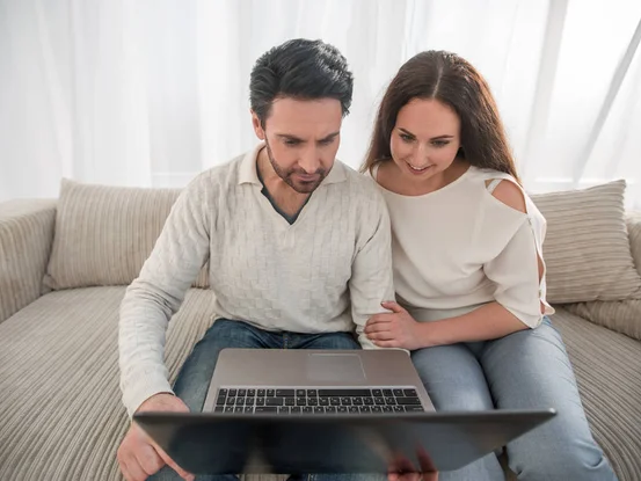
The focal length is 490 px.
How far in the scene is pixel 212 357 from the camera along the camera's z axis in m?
1.01

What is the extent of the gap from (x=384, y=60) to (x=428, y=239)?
0.93m

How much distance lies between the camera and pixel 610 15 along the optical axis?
1.83 meters

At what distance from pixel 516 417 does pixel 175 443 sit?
407mm

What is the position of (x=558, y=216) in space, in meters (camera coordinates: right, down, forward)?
(0.76, -0.08, 1.53)

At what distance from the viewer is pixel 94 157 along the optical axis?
1847 mm

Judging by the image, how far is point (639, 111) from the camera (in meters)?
1.98

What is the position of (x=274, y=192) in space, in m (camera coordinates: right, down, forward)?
(-0.10, -0.11, 1.08)

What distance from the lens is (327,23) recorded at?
177cm

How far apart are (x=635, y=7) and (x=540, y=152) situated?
617 mm

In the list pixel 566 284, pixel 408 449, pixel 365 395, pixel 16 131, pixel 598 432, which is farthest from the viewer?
pixel 16 131

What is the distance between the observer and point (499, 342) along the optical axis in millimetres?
1157

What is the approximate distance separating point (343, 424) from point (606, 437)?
31.2 inches

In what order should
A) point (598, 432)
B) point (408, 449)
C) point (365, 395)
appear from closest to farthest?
1. point (408, 449)
2. point (365, 395)
3. point (598, 432)

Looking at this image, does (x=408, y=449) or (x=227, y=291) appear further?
(x=227, y=291)

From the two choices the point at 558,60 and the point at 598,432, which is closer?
the point at 598,432

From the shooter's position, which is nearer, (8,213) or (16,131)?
(8,213)

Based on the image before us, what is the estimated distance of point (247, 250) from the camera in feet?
3.48

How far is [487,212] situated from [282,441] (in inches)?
29.8

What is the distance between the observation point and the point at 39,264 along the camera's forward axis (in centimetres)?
159

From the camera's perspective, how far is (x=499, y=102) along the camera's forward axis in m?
1.92

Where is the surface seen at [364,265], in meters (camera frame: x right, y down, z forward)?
(0.10, 0.06, 1.10)

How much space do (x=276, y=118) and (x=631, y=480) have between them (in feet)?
3.29
